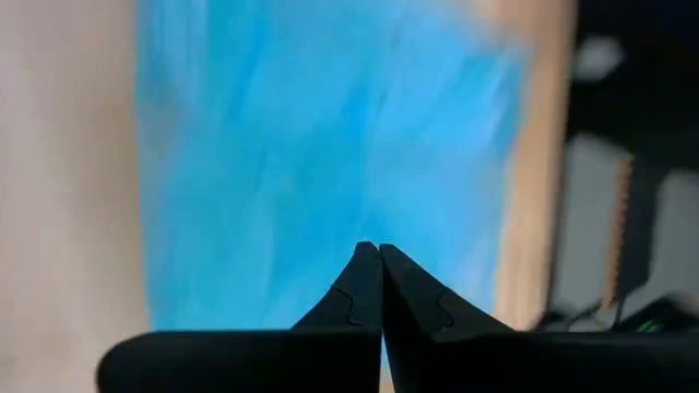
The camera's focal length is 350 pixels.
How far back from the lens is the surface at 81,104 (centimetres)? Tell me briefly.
Depth: 15.1 centimeters.
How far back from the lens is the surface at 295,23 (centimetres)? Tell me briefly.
Depth: 18.8 centimeters.
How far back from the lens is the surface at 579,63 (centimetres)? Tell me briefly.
Depth: 30.8 centimeters.
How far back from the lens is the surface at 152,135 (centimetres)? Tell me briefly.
Depth: 16.6 centimeters.
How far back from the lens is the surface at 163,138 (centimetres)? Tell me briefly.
Depth: 16.8 centimeters.
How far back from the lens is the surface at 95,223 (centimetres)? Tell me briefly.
Depth: 16.1 centimeters.
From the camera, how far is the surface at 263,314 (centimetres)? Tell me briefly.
Roughly 20.7 centimeters.
